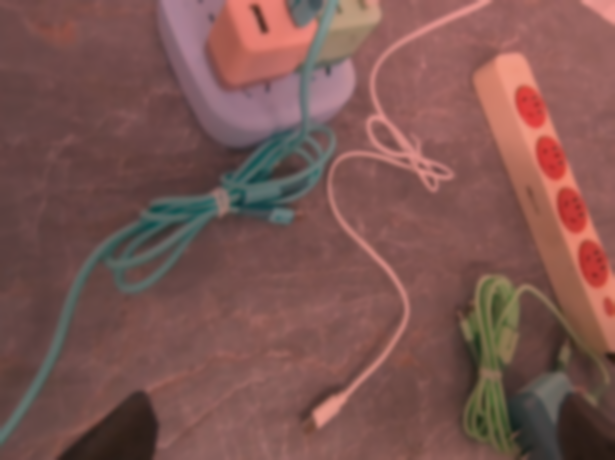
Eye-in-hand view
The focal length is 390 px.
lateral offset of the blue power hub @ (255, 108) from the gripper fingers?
left: 0.05 meters
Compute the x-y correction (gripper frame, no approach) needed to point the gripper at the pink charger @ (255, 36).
left: 0.04 meters, up: 0.07 meters
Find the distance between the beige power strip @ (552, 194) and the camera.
0.32 meters
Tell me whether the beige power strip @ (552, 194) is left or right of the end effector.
right
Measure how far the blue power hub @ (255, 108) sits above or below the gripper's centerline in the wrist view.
up: 0.03 meters
